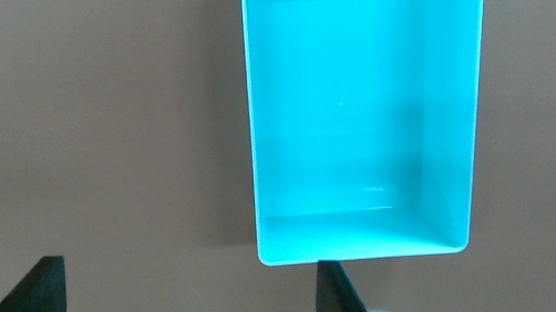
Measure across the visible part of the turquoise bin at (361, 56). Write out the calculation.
Real size ≈ 25.8 cm
Opposite edges: (250, 120), (476, 106)
Size in the image = sqrt((476 - 250)^2 + (120 - 106)^2) = 226 px
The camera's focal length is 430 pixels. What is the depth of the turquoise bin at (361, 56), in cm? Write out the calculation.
Depth = focal length * real size / size in the image = 430 * 25.8 / 226 = 49.1 cm
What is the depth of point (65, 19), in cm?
53.3
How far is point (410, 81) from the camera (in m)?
0.549
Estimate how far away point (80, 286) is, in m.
0.616
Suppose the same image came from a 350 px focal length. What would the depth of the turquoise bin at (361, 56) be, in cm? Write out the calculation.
Depth = focal length * real size / size in the image = 350 * 25.8 / 226 = 40.0 cm
